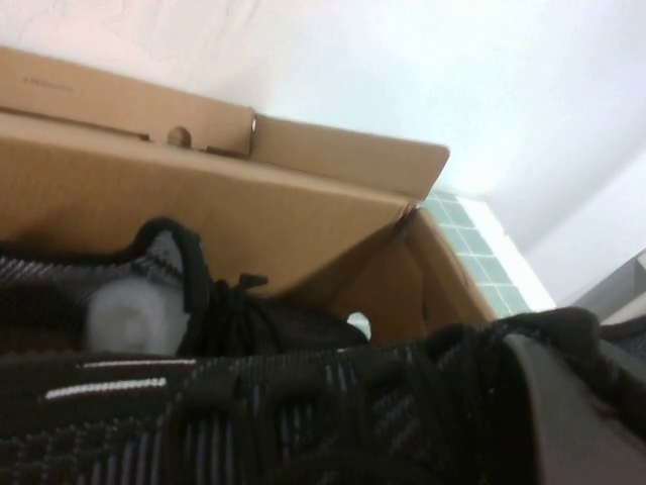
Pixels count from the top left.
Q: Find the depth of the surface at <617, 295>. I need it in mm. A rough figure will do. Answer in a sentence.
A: In this image, the depth of the surface at <617, 295> is roughly 1154mm.
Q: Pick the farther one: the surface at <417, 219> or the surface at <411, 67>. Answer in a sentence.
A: Of the surface at <417, 219> and the surface at <411, 67>, the more distant from the viewpoint is the surface at <411, 67>.
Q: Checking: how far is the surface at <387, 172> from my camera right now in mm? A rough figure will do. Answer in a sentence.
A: The photo places the surface at <387, 172> at a depth of 385mm.
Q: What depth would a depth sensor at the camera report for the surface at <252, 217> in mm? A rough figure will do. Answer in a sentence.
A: The distance from the camera to the surface at <252, 217> is 313mm.
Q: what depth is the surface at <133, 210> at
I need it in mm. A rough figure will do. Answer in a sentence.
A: In camera coordinates, the surface at <133, 210> has a depth of 275mm.
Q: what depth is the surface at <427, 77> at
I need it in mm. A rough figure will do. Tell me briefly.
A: The depth of the surface at <427, 77> is 554mm.
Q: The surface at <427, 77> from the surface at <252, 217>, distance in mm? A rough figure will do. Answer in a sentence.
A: The estimated distance from the surface at <252, 217> to the surface at <427, 77> is 308mm.
